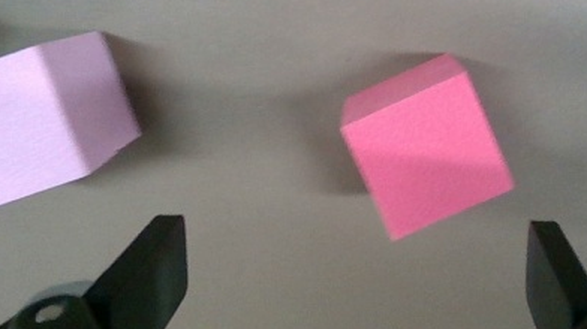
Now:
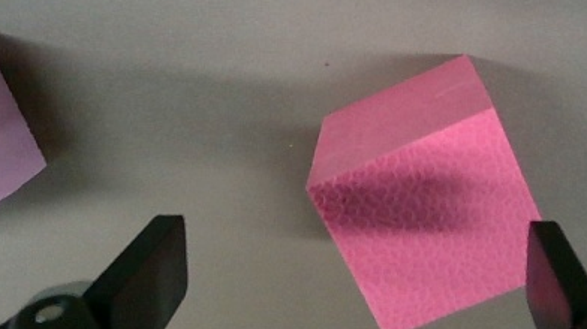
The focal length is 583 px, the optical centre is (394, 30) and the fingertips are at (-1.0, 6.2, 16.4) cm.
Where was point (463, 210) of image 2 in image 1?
[448, 147]
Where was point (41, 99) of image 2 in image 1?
[141, 84]
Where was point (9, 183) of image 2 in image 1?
[119, 141]
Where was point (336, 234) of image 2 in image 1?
[359, 162]
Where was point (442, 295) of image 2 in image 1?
[435, 206]
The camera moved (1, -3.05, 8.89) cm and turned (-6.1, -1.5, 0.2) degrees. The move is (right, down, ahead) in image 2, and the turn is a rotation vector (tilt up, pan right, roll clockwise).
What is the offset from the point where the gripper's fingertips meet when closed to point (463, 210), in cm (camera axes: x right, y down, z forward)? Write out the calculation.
Match in image 1: (448, 147)
Lens distortion: small
Corrected for the turn = (448, 147) rotated by (6.1, 1.5, -0.2) degrees = (463, 84)
Parallax in y = 84 - 210 = -126 px
Pixels from centre = 84 - 30 = 54 px
Depth = (focal length * move down - pixels from centre * move ahead) / parallax = (583 * (-3.05) - 54 * 8.89) / (-126) = (-1778.15 - 480.06) / (-126) = -2258.21 / (-126) = 17.9 cm
Right of the camera = (x - centre x) * depth / focal length = (463 - 394) * 17.9 / 583 = 2.1 cm
Down from the camera = (y - centre y) * depth / focal length = (210 - 30) * 17.9 / 583 = 5.5 cm
Offset = (right, down, depth) - fingertips = (2.1, 5.5, 17.9) - (-1.0, 6.2, 16.4) = (3.1, -0.7, 1.5) cm
Would closing now pinch that exact spot? no
